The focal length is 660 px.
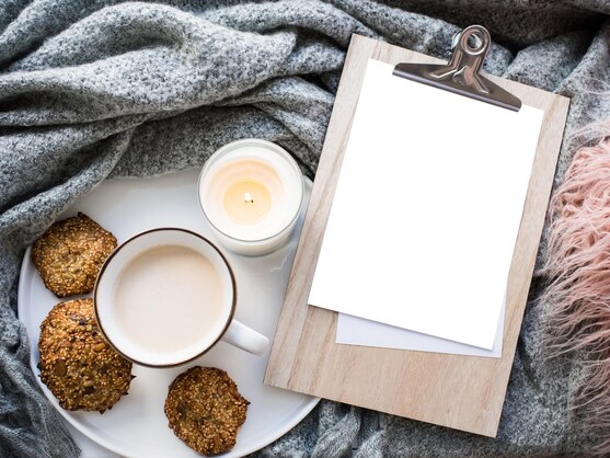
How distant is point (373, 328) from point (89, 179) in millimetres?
322

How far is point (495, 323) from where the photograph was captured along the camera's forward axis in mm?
671

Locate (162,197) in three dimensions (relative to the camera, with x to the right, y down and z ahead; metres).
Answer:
(-0.15, -0.03, 0.69)

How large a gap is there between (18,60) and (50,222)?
0.57ft

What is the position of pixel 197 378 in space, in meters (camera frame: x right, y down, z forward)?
(-0.11, 0.15, 0.65)

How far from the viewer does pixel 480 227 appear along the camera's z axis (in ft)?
2.23

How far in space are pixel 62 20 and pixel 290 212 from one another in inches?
12.5

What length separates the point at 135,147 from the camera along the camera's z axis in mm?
679

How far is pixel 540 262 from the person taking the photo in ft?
2.27

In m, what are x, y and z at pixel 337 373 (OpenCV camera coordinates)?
(0.03, 0.14, 0.66)

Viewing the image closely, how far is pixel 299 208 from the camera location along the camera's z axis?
24.5 inches

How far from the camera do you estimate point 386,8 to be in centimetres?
70

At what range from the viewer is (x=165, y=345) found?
0.62 meters

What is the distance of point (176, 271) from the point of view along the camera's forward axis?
2.04 feet

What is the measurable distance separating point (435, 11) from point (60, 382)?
1.80 ft

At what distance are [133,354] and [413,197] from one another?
315 millimetres

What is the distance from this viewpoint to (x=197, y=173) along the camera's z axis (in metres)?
0.69

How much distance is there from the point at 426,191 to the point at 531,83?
6.6 inches
